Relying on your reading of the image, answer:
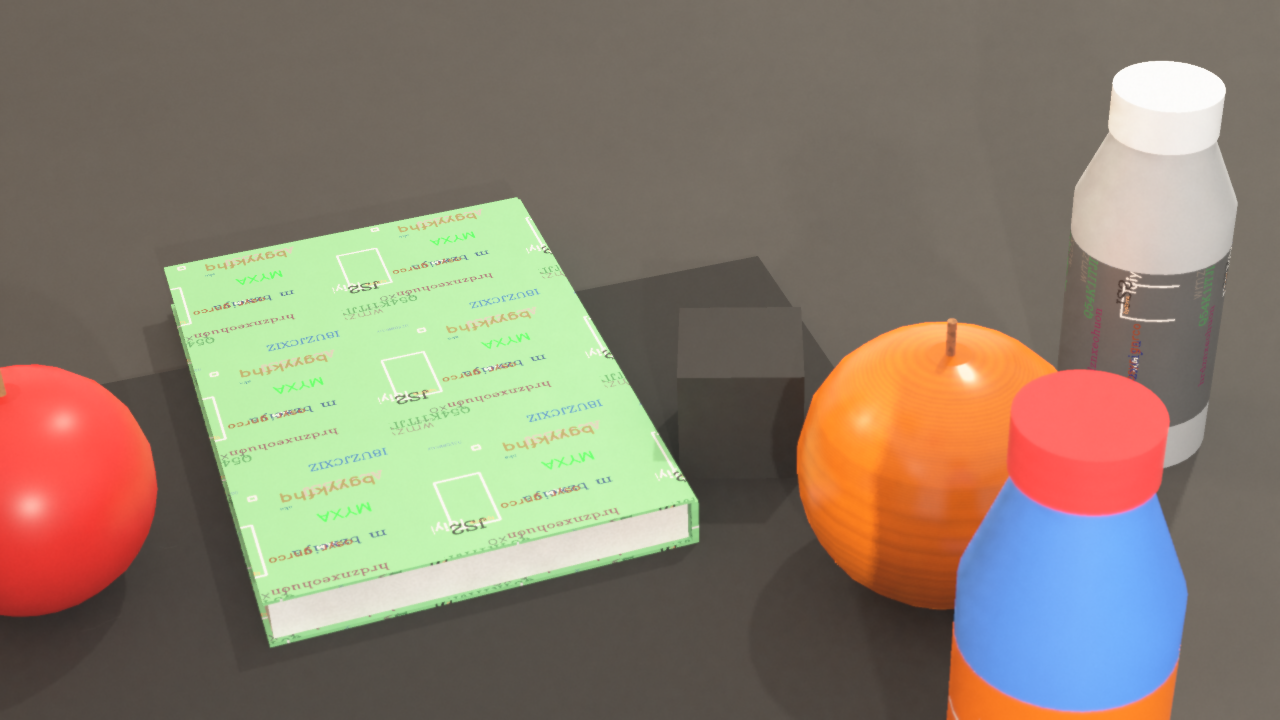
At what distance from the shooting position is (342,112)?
82.4cm

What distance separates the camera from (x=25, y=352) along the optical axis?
0.694 metres

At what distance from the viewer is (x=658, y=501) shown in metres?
0.590

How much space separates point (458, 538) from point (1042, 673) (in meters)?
0.207

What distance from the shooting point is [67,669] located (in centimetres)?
56.5

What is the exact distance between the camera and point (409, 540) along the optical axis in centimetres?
57.9

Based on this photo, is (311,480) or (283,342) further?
(283,342)

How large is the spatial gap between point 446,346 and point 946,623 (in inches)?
7.23

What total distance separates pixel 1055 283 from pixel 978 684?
11.71 inches

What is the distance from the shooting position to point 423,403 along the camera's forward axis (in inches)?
24.88

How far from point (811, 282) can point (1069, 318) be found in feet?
0.396

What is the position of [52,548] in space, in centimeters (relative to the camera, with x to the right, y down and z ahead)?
(-15.2, 4.9, 54.9)

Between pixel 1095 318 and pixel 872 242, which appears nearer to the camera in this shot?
pixel 1095 318

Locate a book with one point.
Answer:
[418,419]

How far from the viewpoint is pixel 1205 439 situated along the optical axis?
63.4 cm

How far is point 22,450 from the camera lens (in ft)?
1.792

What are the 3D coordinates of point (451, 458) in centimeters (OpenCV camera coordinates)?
(-5.4, 2.8, 60.9)
